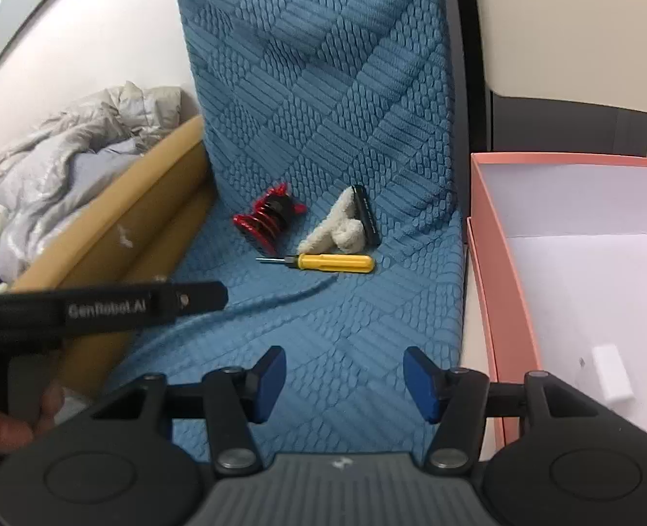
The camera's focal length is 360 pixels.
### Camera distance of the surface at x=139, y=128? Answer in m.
0.827m

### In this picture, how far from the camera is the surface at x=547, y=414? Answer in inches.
2.4in

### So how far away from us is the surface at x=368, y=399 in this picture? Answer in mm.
294mm

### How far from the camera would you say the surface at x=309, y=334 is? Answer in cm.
37.1cm

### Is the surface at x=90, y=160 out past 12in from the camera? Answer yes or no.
yes

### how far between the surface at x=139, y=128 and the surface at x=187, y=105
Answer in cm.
16.2cm

